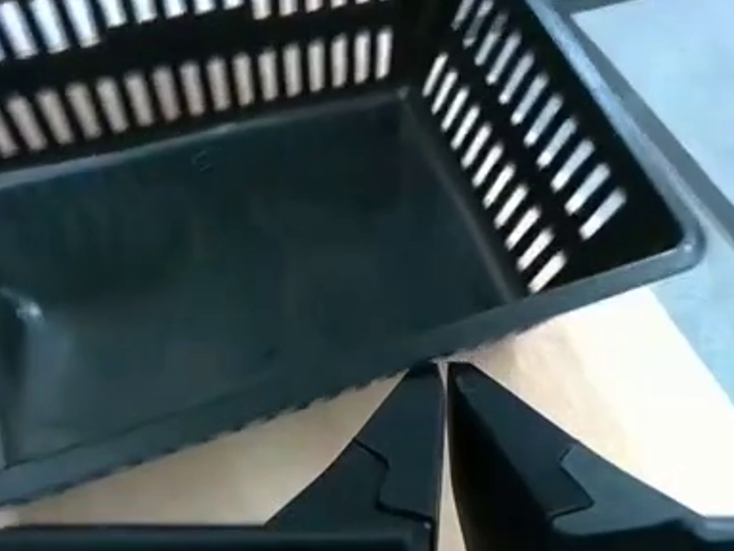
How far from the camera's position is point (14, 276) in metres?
0.313

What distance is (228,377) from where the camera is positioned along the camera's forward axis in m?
0.297

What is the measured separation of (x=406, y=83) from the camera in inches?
15.04

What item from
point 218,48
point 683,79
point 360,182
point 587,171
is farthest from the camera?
point 683,79

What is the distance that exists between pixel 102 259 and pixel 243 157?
3.68 inches

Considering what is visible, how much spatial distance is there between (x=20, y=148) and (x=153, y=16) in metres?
0.102

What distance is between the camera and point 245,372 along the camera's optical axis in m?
0.300

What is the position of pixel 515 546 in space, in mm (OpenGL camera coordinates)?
(16, -29, -66)

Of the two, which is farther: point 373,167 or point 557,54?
point 373,167

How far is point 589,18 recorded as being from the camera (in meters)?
1.752

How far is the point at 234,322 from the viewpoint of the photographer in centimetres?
31.1

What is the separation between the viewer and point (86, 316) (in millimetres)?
306

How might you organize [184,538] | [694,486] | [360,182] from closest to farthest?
[184,538] < [694,486] < [360,182]

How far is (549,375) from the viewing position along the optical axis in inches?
12.33

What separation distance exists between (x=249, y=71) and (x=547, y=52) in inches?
6.24

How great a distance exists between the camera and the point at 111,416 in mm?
284

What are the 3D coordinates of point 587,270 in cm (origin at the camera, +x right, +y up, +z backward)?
(10.0, 0.2, -27.9)

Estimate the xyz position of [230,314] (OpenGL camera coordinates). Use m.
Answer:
(-0.067, -0.020, -0.313)

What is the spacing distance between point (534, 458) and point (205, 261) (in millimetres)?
277

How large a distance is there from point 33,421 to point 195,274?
0.098m

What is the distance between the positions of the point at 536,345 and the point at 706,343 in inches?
44.94

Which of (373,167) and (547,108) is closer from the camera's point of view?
(547,108)

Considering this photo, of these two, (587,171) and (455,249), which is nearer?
(587,171)
